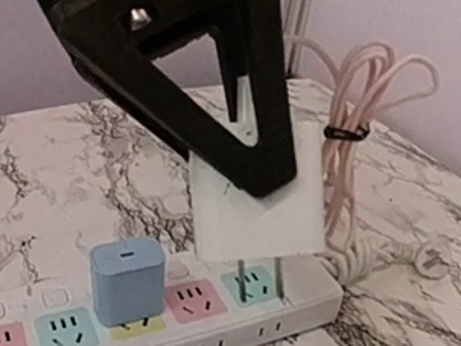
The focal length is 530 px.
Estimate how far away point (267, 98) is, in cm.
15.0
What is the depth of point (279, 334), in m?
0.350
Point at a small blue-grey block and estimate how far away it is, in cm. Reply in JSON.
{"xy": [127, 267], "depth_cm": 27.9}
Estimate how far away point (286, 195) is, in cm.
16.9
